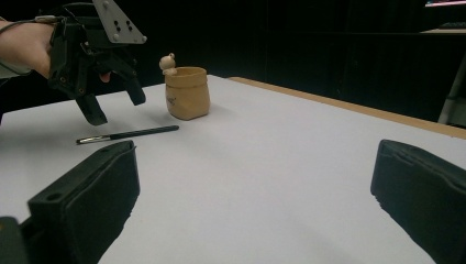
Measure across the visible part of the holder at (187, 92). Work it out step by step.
Real size: about 7.3 cm
Edges: (165, 89), (207, 82)
Size in pixels = sqrt((207 - 165)^2 + (89 - 82)^2) = 43 px
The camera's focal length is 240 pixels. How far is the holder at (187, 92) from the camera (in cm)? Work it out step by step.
Distance = focal length * real size / size in pixels = 240 * 7.3 / 43 = 40.7 cm
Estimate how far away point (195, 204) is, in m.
0.220
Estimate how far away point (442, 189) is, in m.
0.064
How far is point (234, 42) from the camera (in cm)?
139.7
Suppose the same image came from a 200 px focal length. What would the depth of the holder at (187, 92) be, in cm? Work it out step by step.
Distance = focal length * real size / size in pixels = 200 * 7.3 / 43 = 34.0 cm
